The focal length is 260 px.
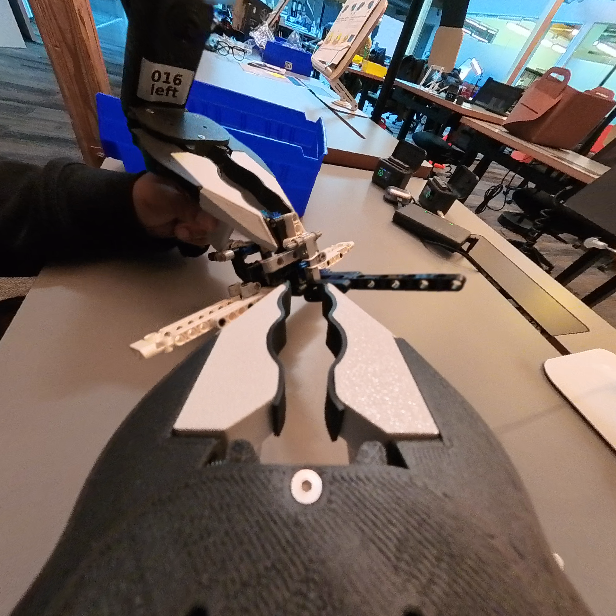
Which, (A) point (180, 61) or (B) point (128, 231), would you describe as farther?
(B) point (128, 231)

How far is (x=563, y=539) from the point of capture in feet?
0.628

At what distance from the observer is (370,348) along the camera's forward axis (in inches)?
3.48

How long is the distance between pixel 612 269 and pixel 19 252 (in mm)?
3994

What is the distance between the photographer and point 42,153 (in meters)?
1.682

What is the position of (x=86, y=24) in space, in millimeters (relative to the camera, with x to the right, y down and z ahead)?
(-966, -1237, 1129)

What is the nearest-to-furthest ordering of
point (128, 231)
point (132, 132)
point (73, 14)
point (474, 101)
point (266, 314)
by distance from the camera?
point (266, 314)
point (132, 132)
point (128, 231)
point (73, 14)
point (474, 101)

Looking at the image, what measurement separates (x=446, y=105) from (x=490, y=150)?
48.1 centimetres

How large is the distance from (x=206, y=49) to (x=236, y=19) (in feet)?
3.928

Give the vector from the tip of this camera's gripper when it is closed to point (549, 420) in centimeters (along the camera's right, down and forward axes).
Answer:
(24.5, 12.9, 11.0)

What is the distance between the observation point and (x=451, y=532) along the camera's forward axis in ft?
0.145

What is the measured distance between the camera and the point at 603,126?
207.3 centimetres

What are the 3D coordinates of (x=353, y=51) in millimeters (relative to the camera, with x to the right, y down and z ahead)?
(143, -806, 813)

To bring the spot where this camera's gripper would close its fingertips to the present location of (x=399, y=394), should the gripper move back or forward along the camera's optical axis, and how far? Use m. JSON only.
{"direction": "back", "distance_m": 0.080}

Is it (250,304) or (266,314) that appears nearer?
(266,314)

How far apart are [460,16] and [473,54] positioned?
4761mm

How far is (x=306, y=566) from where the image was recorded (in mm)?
41

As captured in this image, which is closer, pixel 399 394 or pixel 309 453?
pixel 399 394

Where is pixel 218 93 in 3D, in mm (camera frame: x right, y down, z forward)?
(-158, -379, 458)

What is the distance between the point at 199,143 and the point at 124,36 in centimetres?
586.9

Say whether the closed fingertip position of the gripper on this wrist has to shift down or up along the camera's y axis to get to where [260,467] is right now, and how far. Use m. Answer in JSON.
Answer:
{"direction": "down", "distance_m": 0.047}

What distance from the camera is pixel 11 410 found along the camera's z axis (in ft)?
0.551

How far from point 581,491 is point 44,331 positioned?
464 millimetres

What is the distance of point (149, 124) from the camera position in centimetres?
19.0

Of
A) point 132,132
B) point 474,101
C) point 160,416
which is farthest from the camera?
point 474,101

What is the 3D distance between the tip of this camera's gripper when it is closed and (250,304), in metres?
0.052

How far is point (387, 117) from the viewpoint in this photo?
174.38 inches
